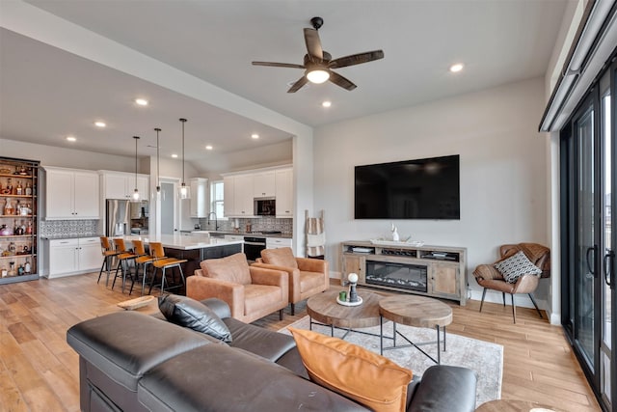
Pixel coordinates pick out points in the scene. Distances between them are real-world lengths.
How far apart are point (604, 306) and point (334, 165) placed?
4.45m

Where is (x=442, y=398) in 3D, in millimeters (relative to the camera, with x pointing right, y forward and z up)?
(527, 1150, -760)

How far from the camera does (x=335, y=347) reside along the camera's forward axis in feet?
3.56

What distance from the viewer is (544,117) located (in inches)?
121

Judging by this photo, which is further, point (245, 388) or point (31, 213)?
point (31, 213)

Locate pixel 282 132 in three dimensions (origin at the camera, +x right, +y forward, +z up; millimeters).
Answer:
(-493, 5633, 1415)

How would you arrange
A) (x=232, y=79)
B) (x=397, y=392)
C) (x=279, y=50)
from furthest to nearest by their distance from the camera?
(x=232, y=79) > (x=279, y=50) > (x=397, y=392)

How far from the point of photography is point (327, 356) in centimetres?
106

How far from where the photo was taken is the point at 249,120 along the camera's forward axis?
4863 millimetres

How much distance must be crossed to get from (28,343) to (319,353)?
3652mm

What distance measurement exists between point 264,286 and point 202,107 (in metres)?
2.74

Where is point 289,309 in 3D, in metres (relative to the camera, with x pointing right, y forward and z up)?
(-0.25, 3.93, -1.39)

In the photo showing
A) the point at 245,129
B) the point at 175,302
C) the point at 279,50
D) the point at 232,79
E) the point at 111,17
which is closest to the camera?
the point at 175,302

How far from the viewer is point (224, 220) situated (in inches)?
327

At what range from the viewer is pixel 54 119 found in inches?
189

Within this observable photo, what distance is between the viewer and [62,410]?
79.4 inches

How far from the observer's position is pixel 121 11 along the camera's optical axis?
2625 mm

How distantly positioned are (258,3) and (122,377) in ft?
9.38

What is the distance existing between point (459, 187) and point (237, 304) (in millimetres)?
3693

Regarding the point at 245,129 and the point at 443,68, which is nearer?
the point at 443,68

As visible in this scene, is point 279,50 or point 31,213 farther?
point 31,213

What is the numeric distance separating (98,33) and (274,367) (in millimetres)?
3594

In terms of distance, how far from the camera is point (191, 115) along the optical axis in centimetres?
467
